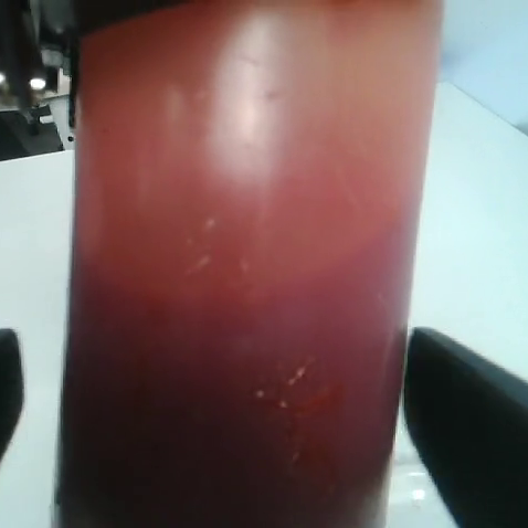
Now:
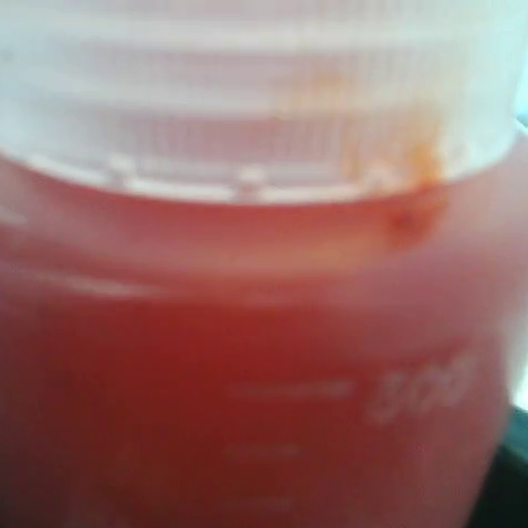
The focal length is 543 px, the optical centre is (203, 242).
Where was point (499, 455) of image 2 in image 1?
on the gripper
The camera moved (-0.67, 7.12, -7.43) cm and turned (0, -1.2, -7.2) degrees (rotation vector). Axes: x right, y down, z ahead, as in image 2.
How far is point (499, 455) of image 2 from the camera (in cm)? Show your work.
Match in image 1: it moves with the camera, so can't triangulate
Depth by eye ≈ 6.9 cm
